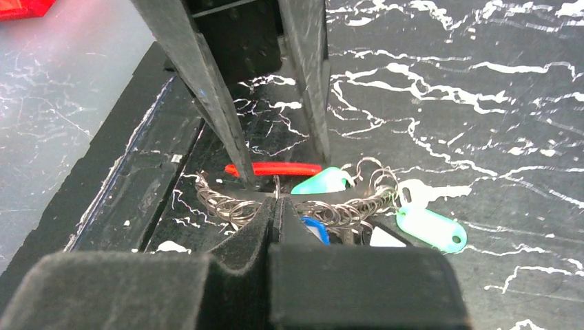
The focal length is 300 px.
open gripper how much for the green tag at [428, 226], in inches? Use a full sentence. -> The true width of the green tag at [428, 226] is 0.9 in.
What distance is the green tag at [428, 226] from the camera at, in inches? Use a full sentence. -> The photo places the green tag at [428, 226] at a depth of 8.4 in.
